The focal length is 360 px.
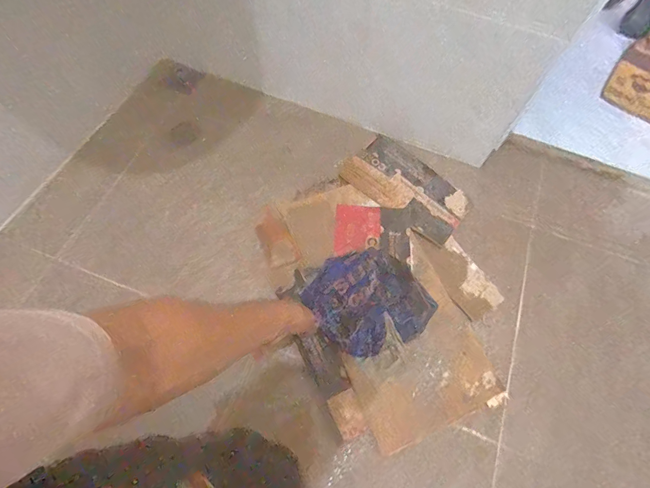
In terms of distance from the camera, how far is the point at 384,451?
25.15 inches

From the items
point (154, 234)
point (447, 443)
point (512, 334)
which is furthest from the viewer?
point (154, 234)

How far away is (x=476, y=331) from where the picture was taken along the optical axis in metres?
0.74

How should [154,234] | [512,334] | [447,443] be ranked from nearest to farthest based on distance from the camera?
1. [447,443]
2. [512,334]
3. [154,234]

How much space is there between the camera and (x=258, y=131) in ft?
3.02

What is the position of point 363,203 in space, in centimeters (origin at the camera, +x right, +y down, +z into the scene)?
(9.2, -9.6, 84.7)

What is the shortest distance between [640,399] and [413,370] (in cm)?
46.5

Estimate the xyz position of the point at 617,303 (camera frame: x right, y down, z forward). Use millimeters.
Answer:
(668, 135, 813)

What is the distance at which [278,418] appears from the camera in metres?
0.67

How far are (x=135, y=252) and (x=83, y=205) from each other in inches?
6.99

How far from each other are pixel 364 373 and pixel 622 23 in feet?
4.49

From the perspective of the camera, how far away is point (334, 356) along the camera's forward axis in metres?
0.69

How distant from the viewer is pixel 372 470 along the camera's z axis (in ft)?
2.06

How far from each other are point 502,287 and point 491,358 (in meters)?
0.17

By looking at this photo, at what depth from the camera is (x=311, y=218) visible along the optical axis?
2.741 feet

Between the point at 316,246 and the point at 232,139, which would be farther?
the point at 232,139

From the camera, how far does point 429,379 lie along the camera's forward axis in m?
0.68

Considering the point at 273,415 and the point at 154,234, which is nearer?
the point at 273,415

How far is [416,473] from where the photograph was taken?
2.064 ft

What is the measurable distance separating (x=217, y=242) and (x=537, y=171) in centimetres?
82.5

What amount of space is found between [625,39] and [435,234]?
95.7 centimetres

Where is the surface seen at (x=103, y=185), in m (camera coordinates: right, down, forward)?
(-0.545, -0.144, 0.876)

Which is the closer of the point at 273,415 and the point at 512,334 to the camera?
the point at 273,415
